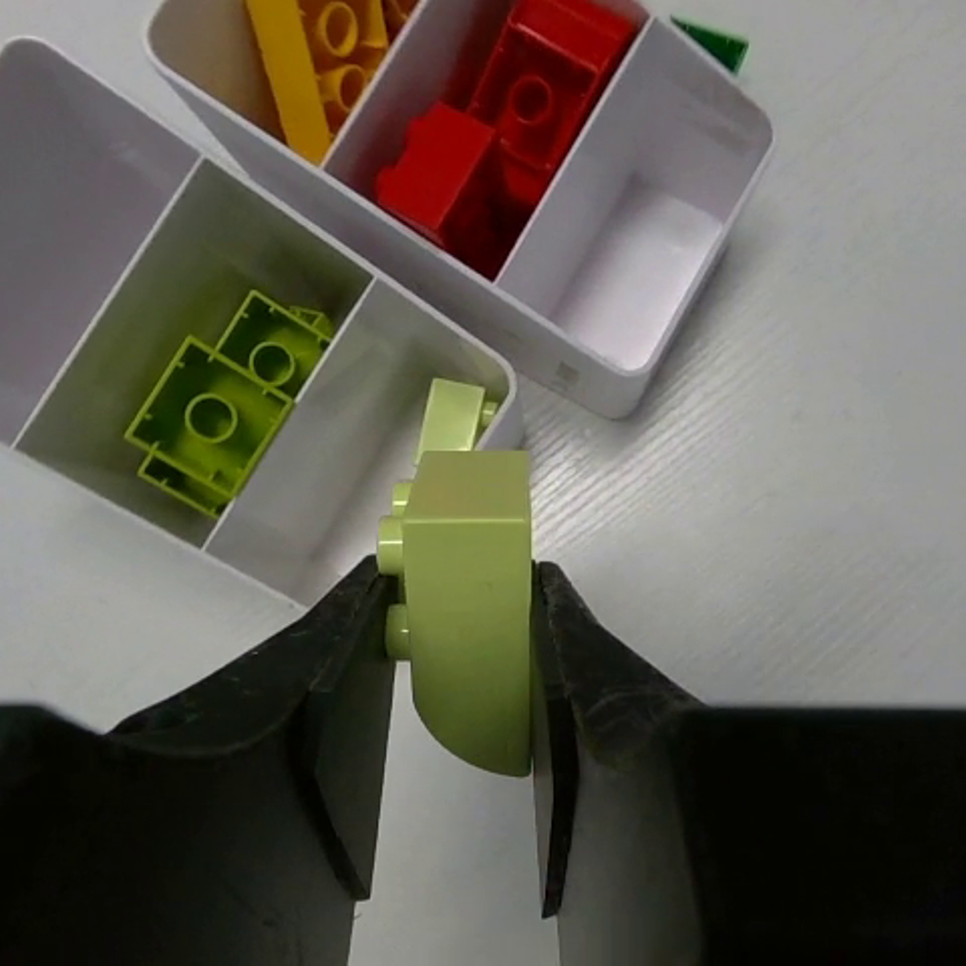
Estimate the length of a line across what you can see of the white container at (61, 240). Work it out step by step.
Real size ≈ 9.4 cm
Opposite edges: (95, 491), (284, 208)
Apparent size = √((284 - 95)² + (491 - 208)²) = 340 px
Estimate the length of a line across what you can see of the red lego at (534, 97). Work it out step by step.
Real size ≈ 3.2 cm
Opposite edges: (487, 70), (580, 124)
Apparent size = √((580 - 487)² + (124 - 70)²) = 108 px
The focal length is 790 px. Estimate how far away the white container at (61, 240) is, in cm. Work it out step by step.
Distance from the camera = focal length · real size / apparent size = 790 · 9.4 / 340 = 21.8 cm
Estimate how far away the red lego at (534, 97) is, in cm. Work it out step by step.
Distance from the camera = focal length · real size / apparent size = 790 · 3.2 / 108 = 23.4 cm
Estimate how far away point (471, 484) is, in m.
0.134
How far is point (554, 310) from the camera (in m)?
0.307
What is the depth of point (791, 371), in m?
0.299
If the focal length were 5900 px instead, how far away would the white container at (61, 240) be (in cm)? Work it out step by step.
Distance from the camera = focal length · real size / apparent size = 5900 · 9.4 / 340 = 163.1 cm
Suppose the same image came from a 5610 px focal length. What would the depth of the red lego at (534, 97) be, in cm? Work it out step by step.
Distance from the camera = focal length · real size / apparent size = 5610 · 3.2 / 108 = 166.2 cm
